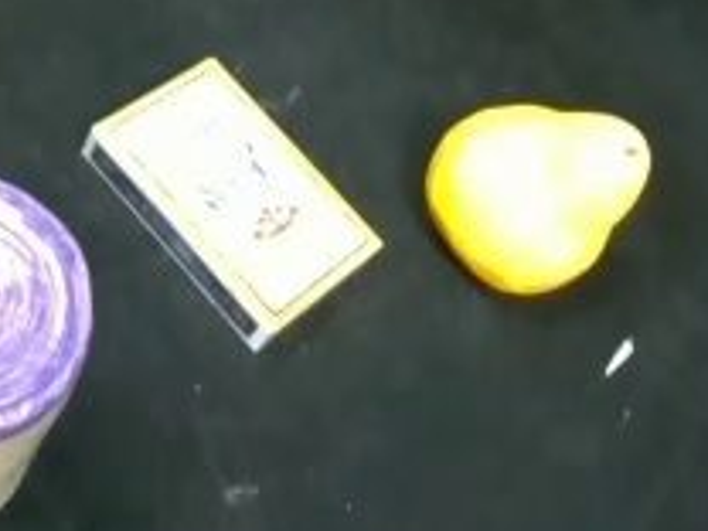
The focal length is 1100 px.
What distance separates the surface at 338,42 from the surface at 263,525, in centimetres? About 21 centimetres.
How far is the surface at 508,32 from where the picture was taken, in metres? Somewhere near 0.51 metres.
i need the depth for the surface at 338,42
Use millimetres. I'd say 465 millimetres.
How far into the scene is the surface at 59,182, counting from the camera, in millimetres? That's 377 millimetres.
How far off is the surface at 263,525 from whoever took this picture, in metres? 0.35 metres from the camera.
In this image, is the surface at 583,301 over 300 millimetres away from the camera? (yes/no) yes
